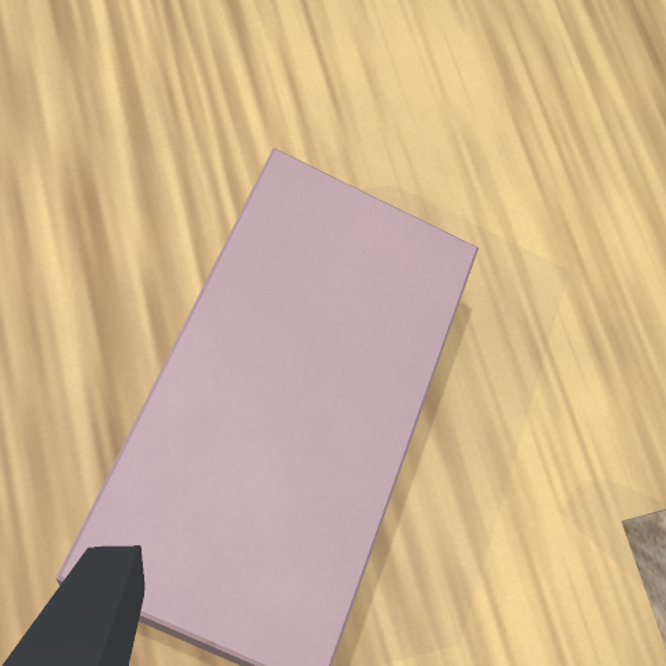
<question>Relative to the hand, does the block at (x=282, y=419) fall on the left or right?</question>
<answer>left</answer>
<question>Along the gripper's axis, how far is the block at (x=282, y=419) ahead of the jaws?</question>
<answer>approx. 6.0 cm</answer>
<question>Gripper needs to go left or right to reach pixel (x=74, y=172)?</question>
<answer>left</answer>
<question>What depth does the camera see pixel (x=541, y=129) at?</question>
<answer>approx. 23.8 cm</answer>
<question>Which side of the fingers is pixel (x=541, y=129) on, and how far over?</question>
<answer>5.0 cm right</answer>
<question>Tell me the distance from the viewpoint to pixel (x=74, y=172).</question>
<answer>approx. 19.9 cm</answer>
